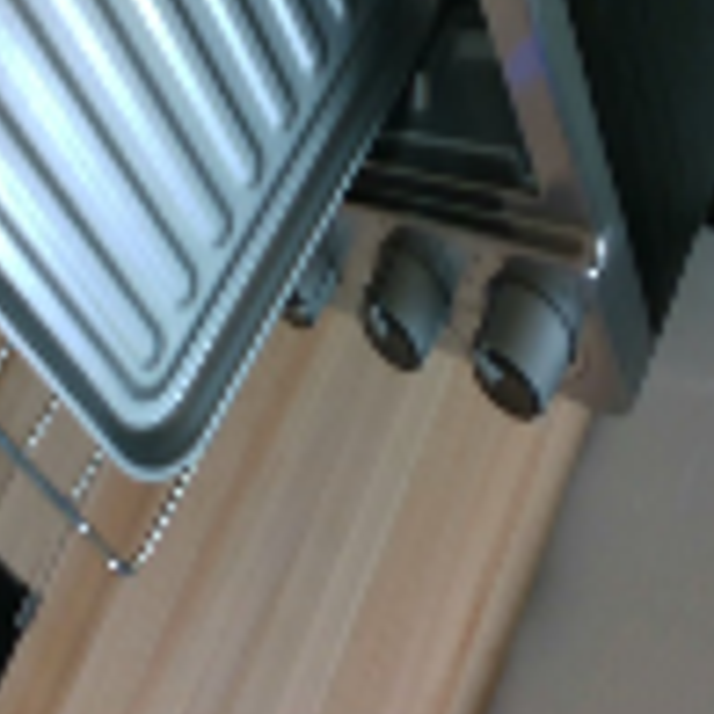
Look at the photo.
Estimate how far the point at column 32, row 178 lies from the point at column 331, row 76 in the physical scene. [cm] 12.7cm
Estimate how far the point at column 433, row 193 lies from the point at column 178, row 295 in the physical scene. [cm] 10.2cm
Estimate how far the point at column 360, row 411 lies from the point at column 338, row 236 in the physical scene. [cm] 16.2cm
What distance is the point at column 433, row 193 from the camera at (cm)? 34.8cm
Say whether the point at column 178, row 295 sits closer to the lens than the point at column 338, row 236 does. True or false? true
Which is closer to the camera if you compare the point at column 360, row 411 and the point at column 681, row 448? the point at column 360, row 411
